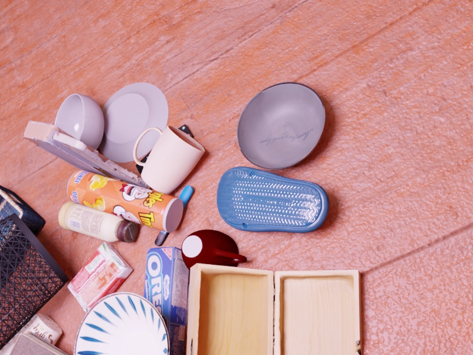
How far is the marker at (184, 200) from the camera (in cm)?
97.0
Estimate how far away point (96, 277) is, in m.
0.98
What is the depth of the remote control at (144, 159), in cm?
102.1
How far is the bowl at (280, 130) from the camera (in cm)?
88.5
